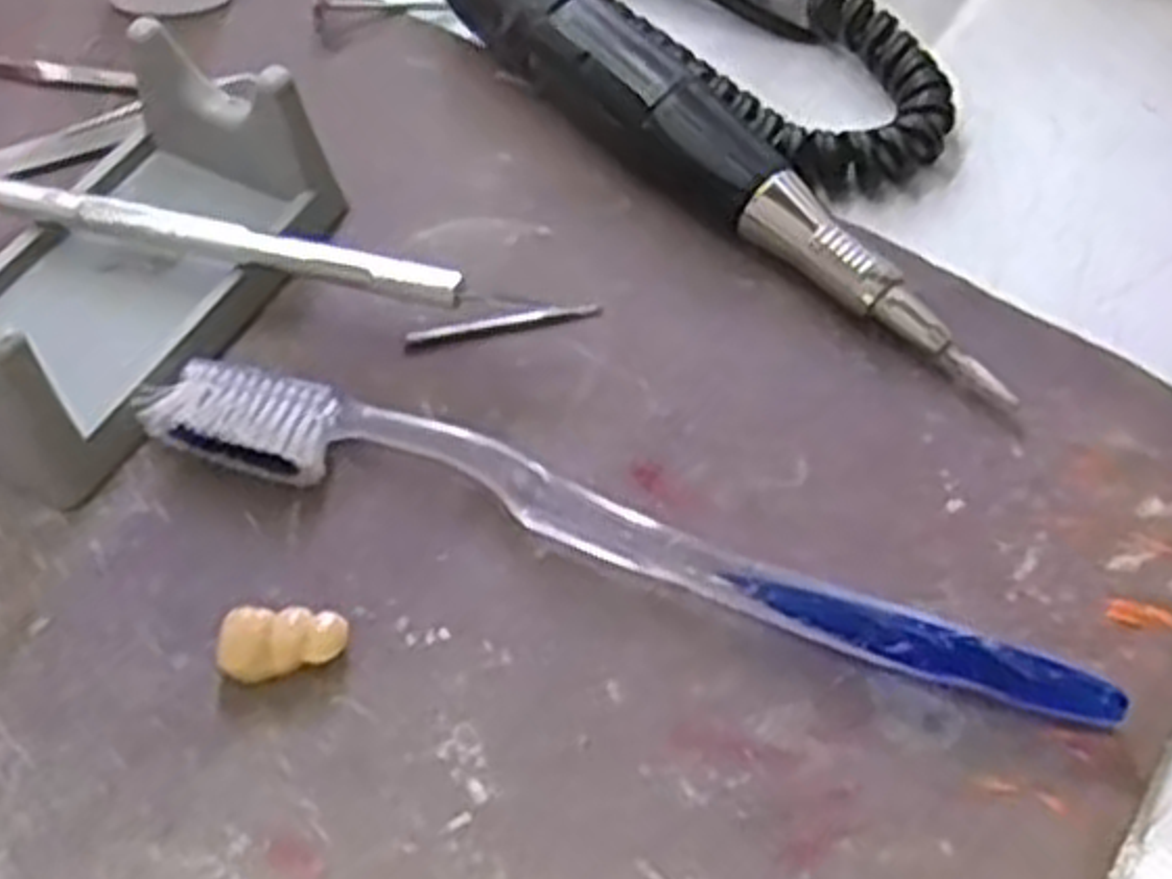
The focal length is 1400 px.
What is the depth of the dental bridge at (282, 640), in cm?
25.3
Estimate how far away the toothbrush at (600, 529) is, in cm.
26.7
